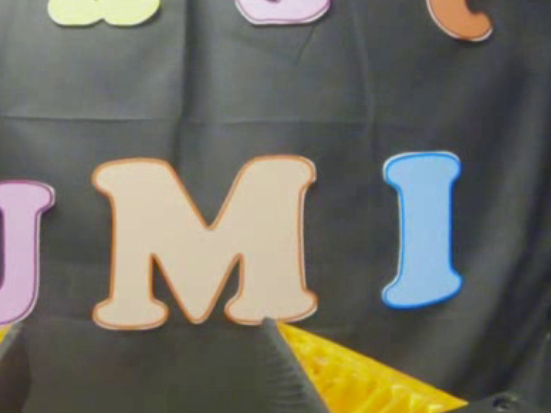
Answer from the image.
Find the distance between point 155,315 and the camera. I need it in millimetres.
Approximately 668 mm.
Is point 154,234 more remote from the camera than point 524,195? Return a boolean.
False
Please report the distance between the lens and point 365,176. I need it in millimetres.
Looks like 760 mm.
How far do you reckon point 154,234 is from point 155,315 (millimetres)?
Roughly 142 mm in a straight line.
